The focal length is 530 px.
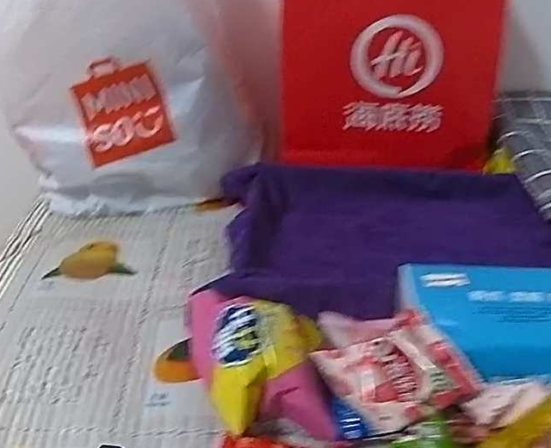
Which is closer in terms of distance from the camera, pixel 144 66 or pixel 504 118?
pixel 144 66

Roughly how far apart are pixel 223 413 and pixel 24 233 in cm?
36.0

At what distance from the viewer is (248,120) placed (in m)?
0.552

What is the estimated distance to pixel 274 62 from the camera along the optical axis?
61.5 cm

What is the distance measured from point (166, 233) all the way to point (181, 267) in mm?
64

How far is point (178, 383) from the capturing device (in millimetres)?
339

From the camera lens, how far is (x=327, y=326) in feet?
1.175

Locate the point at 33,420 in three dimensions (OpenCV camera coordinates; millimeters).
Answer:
(-167, 123, 311)

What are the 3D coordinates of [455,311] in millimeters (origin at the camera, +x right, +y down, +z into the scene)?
(109, 52, 306)

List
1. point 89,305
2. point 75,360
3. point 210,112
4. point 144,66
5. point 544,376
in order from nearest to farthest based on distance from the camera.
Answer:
1. point 544,376
2. point 75,360
3. point 89,305
4. point 144,66
5. point 210,112

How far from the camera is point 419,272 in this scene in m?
0.345

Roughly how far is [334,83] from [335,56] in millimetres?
28

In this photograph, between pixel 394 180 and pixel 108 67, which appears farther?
pixel 394 180

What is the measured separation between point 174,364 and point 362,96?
1.058 ft

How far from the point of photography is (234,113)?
529mm

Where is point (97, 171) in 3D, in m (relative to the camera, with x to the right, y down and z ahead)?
(-0.180, -0.056, 0.512)

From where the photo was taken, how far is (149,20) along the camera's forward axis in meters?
0.439

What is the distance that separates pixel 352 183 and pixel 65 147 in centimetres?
30.0

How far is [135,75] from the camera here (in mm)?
472

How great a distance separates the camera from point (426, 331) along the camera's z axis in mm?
290

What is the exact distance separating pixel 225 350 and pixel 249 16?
429mm

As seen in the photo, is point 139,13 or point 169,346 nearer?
point 169,346

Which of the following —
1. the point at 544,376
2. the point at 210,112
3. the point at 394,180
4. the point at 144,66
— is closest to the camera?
the point at 544,376
